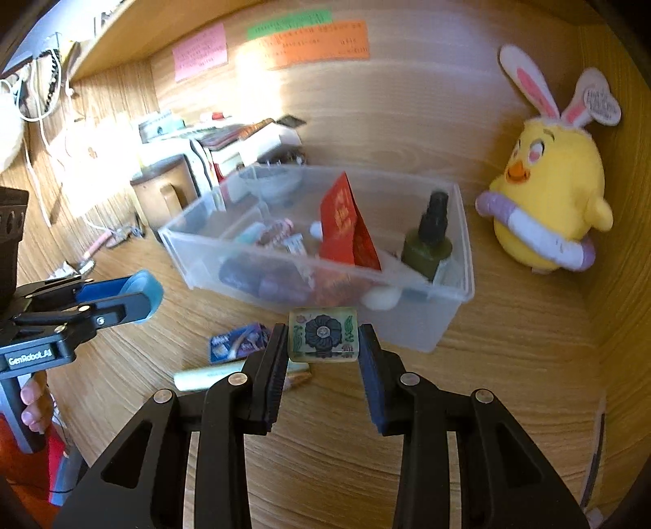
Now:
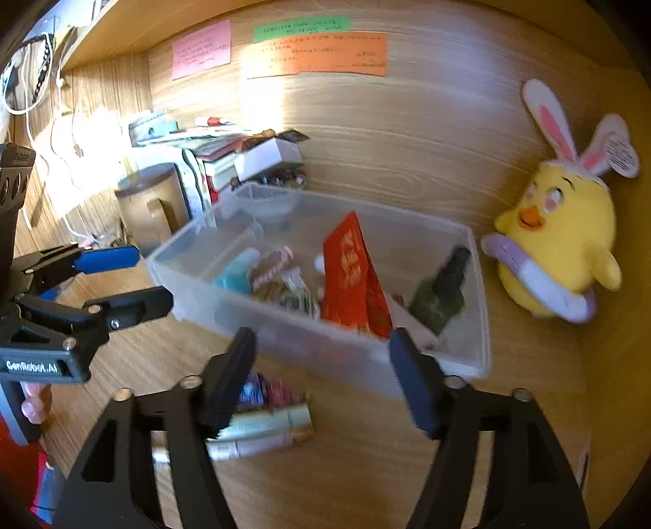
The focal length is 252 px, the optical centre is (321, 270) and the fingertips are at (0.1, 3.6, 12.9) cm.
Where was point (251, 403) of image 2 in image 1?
[253, 350]
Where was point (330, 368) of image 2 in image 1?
[325, 311]
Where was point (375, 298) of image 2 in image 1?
[364, 244]
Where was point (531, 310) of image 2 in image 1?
[530, 265]
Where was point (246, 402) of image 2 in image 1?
[249, 349]
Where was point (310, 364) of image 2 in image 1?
[307, 310]
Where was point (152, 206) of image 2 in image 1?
[165, 190]
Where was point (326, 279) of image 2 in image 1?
[322, 238]
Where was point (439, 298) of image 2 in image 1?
[427, 245]
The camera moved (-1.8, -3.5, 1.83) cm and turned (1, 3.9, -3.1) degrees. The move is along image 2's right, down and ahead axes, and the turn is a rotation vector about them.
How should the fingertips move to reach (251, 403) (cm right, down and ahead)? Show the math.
In image 1: (253, 350)
Lens distortion: too large to triangulate
Estimated depth ≈ 15.8 cm
Right of the camera ≈ -5.0 cm
Down from the camera ≈ 9.6 cm
From the fingertips = (right, down, depth) - fingertips = (-5.0, 9.6, 15.8) - (0.1, 3.6, 12.9) = (-5.1, 6.0, 2.9) cm
Is that point where the fingertips would close? no
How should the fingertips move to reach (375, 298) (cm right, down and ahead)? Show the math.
In image 1: (364, 244)
Lens distortion: small
Corrected for the turn = (364, 244) rotated by (-1, -3.9, 3.1) degrees = (348, 251)
Parallax in y = 251 - 298 = -47 px
Pixels from centre = 251 - 270 = -19 px
Depth = (focal length * move down - pixels from centre * move ahead) / parallax = (252 * (-3.5) - (-19) * 1.83) / (-47) = (-882 - (-34.77)) / (-47) = -847.23 / (-47) = 18.0 cm
Right of the camera = (x - centre x) * depth / focal length = (375 - 321) * 18.0 / 252 = 3.9 cm
Down from the camera = (y - centre y) * depth / focal length = (298 - 270) * 18.0 / 252 = 2.0 cm
From the fingertips = (right, down, depth) - fingertips = (3.9, 2.0, 18.0) - (0.1, 3.6, 12.9) = (3.8, -1.6, 5.1) cm
Is that point where the fingertips would close? no
